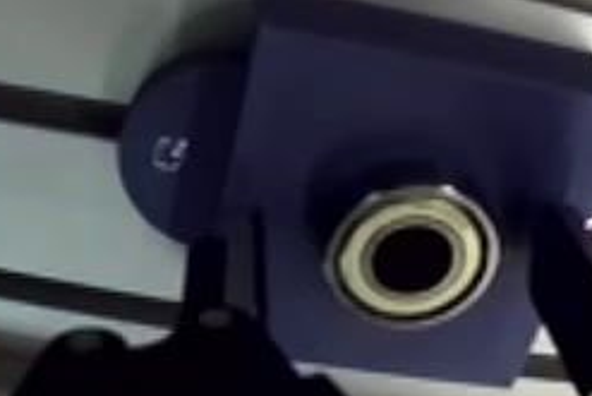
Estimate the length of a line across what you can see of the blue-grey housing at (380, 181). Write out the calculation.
Real size ≈ 7.6 cm
Edge pixels: (341, 366), (416, 16)
Apparent size = √((416 - 341)² + (366 - 16)²) = 358 px
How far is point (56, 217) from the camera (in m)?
0.21
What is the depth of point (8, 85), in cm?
20.2
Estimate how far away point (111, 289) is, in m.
0.23
